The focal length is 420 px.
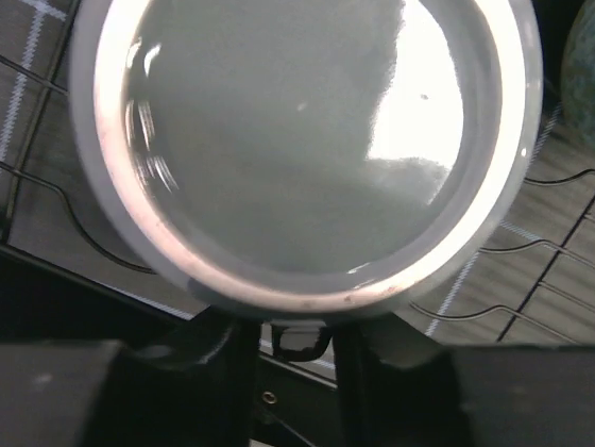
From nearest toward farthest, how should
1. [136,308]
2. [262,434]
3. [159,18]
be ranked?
[159,18], [262,434], [136,308]

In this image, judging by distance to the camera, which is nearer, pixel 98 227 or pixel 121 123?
pixel 121 123

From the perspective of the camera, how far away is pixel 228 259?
0.283 ft

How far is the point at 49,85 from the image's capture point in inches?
6.64

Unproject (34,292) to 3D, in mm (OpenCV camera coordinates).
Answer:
(-99, 26, 157)

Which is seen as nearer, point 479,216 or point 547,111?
point 479,216

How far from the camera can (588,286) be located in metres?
0.220

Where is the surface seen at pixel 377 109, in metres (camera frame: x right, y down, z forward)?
(0.016, -0.023, 0.084)

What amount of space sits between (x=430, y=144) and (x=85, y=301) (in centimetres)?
14.4

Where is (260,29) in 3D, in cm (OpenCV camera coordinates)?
(-0.7, -3.7, 7.9)

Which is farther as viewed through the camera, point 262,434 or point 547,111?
point 547,111

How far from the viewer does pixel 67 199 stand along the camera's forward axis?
18.3 cm

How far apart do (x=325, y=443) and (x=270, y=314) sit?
0.310 ft

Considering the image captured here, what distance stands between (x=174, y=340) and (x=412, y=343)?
47mm

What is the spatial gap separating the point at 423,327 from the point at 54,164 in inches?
7.54

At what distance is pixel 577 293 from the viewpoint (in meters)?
0.220

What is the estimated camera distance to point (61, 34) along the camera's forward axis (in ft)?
0.540

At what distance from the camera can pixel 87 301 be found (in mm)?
166

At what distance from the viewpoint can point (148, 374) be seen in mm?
43

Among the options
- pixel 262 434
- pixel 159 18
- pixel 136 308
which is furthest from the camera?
pixel 136 308

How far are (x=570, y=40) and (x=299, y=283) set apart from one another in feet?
0.470

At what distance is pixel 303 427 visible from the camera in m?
0.159
